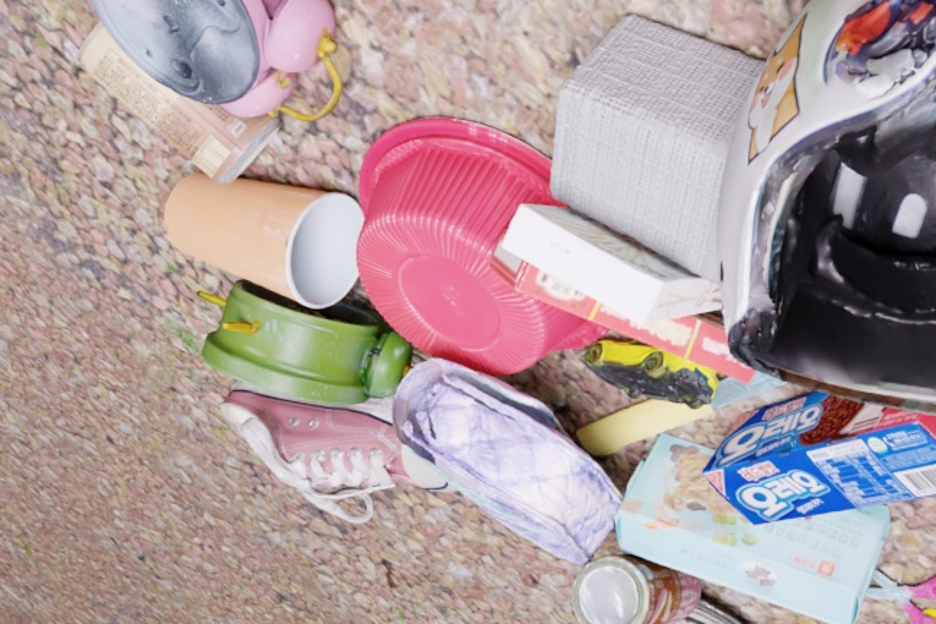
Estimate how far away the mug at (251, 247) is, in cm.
90.0
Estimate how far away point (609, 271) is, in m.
0.70
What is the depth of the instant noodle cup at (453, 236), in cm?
83.9
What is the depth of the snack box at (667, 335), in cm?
76.3
